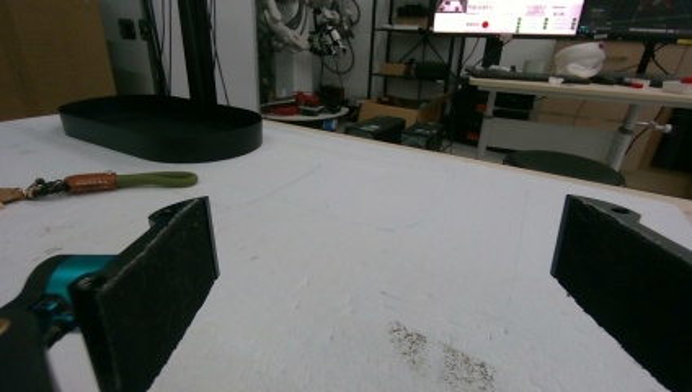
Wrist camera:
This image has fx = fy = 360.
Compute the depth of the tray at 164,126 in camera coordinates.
499 mm

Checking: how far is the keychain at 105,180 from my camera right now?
300 mm

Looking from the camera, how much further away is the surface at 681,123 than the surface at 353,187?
1659 mm

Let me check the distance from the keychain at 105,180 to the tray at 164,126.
222 mm

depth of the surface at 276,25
2343 mm

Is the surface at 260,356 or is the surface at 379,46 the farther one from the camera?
the surface at 379,46

